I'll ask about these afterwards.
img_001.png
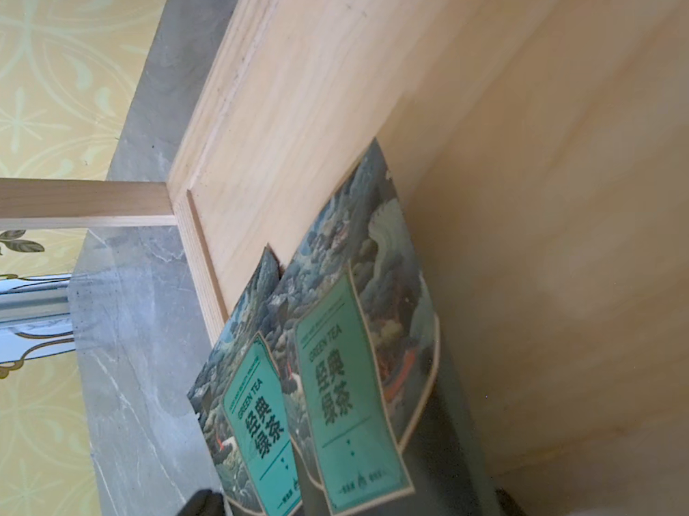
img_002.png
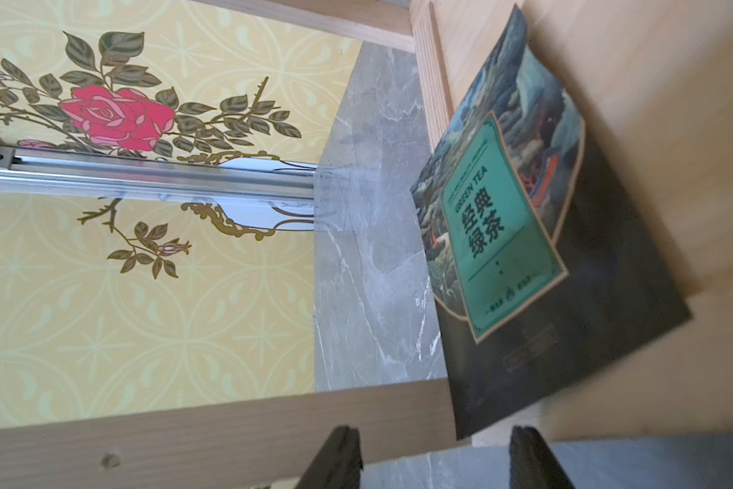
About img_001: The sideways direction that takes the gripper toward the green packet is left.
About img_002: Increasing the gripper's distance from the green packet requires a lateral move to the left.
